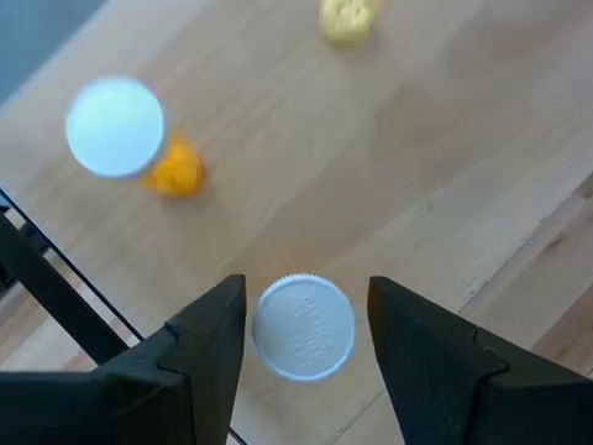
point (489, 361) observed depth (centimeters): 6.4
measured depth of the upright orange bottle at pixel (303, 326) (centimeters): 10.1
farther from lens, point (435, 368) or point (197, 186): point (197, 186)
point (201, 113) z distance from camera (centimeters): 16.5
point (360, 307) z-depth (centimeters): 16.1
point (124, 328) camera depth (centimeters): 16.0
